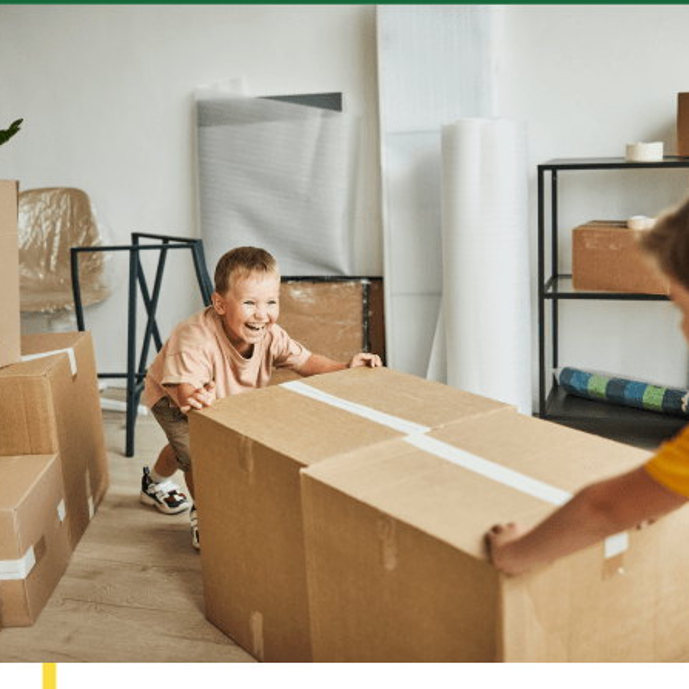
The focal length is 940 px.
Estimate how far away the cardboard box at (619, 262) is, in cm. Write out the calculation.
Edges: (572, 282), (666, 282)
Actual size ~ 29.4 cm
Size in pixels = 666 - 572 = 94 px
Distance = focal length * actual size / size in pixels = 940 * 29.4 / 94 = 294.0 cm
